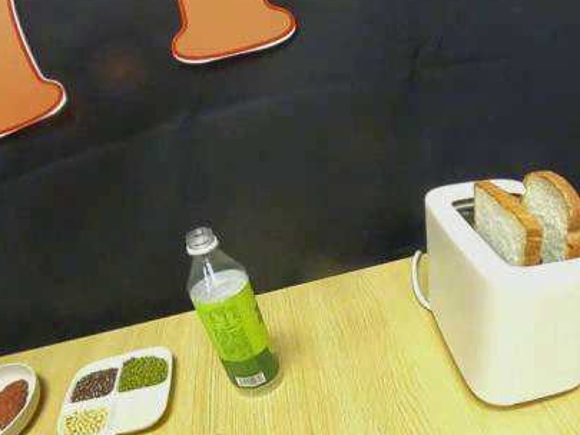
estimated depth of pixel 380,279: 25.1 inches
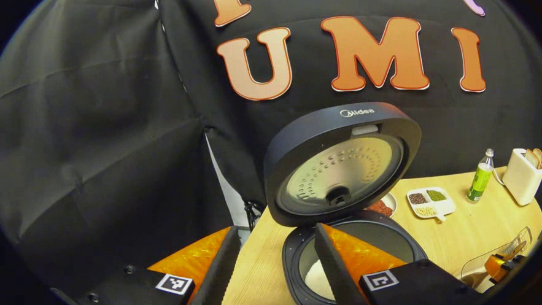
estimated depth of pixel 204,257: 3.8 inches
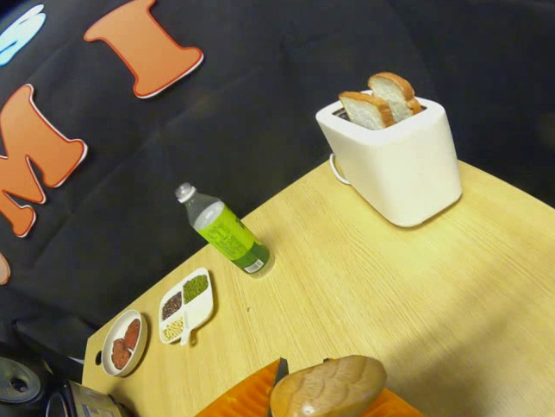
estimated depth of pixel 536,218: 9.1 inches
